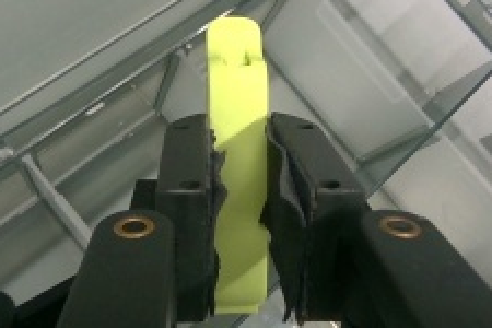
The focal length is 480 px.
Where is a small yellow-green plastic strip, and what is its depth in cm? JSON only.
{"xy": [239, 92], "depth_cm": 9.2}
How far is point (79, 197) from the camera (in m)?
0.149
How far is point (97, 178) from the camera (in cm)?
15.2
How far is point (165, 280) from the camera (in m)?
0.064
